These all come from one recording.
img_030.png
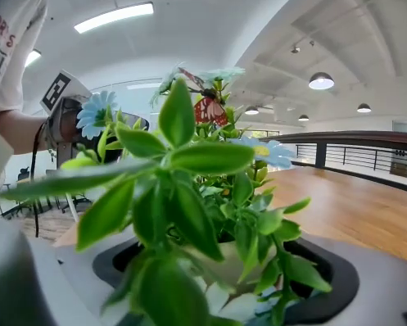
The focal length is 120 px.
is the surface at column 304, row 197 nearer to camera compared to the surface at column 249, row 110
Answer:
yep
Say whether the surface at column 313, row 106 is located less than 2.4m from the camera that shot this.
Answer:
nope
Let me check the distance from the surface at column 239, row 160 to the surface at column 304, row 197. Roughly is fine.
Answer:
roughly 0.3m
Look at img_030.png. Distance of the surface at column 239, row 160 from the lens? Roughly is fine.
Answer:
roughly 0.1m
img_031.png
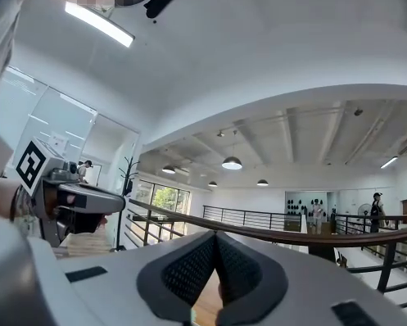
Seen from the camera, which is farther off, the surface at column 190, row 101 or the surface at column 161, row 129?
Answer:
the surface at column 161, row 129
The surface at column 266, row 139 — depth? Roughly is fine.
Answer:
roughly 4.3m
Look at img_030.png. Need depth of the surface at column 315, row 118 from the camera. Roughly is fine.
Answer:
roughly 4.7m
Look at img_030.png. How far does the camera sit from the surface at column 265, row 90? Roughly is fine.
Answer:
roughly 4.4m
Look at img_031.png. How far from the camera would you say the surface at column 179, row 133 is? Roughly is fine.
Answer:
roughly 1.9m
